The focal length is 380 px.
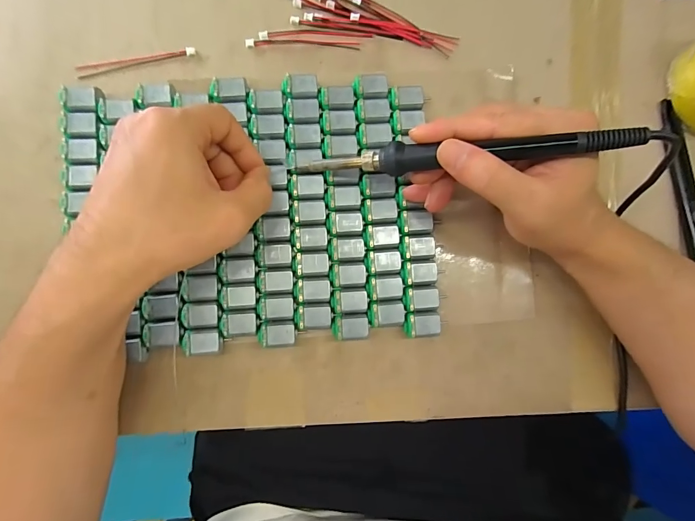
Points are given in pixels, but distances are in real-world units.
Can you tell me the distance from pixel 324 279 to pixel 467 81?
0.199 m

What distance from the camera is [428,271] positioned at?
0.930 ft

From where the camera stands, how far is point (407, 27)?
30.5 cm

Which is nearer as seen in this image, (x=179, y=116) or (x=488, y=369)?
(x=179, y=116)

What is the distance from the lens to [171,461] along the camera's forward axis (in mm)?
529

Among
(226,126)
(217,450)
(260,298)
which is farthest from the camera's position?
(217,450)

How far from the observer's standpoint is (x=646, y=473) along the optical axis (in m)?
0.970

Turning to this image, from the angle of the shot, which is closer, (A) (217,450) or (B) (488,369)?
(B) (488,369)

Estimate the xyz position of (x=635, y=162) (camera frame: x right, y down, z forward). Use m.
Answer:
(0.229, -0.078, 0.298)

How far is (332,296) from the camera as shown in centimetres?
27.9

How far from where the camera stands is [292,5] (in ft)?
0.987

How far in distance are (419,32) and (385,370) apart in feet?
0.893

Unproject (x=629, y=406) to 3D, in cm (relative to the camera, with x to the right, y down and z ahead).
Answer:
(22.5, 11.7, 30.0)

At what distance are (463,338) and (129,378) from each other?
0.251m

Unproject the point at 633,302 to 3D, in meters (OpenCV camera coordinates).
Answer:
(0.192, 0.029, 0.252)

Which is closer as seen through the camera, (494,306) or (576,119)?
(576,119)

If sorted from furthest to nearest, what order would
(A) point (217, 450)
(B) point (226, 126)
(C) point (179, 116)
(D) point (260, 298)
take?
(A) point (217, 450) → (D) point (260, 298) → (B) point (226, 126) → (C) point (179, 116)

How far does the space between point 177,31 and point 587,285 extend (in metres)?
0.365

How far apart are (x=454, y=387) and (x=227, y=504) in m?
0.303

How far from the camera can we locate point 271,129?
0.925ft

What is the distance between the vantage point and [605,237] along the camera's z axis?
240 millimetres

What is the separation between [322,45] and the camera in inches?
11.94

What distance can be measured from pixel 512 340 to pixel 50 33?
16.94 inches
